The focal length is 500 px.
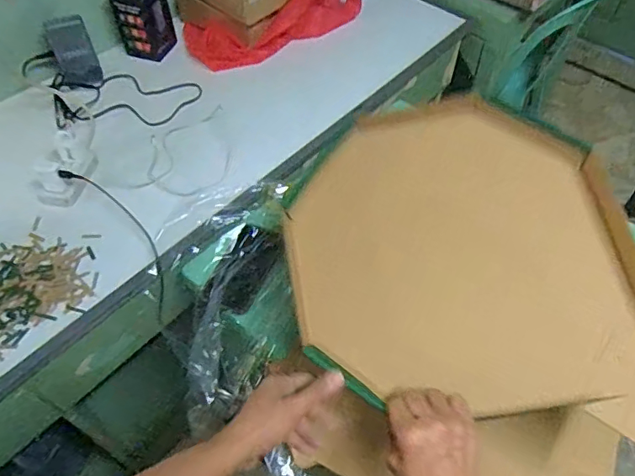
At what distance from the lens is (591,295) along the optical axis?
55.2cm

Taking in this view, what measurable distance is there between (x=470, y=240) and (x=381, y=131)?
174 millimetres

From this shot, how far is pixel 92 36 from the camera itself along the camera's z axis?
3.442 ft

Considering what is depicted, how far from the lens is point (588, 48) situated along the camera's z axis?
2.32 meters

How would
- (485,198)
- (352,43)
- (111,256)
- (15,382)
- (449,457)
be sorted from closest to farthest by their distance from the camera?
(449,457) < (485,198) < (15,382) < (111,256) < (352,43)

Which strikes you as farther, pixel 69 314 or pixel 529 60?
pixel 529 60

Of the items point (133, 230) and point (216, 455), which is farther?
point (133, 230)

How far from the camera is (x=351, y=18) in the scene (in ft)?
3.96

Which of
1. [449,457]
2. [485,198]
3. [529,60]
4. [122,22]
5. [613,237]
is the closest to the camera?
[449,457]

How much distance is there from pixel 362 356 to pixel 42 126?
1043 mm

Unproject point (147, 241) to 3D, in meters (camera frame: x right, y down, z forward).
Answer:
(-0.269, 0.006, 0.808)

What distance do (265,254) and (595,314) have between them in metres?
0.47

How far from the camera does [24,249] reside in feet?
2.77

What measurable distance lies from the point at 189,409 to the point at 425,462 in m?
0.39

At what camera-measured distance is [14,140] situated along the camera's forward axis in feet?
3.86

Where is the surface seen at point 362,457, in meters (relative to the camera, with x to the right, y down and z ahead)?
(0.058, 0.279, 0.639)

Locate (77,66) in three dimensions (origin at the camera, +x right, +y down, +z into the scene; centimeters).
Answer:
(-49.8, -35.7, 105.4)

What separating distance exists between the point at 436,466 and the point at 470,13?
3.717 feet

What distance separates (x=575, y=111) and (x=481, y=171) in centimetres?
192.2

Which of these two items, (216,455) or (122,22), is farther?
(122,22)

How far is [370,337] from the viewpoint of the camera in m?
0.60

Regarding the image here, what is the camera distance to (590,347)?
1.775ft

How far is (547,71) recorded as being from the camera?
159.6 cm
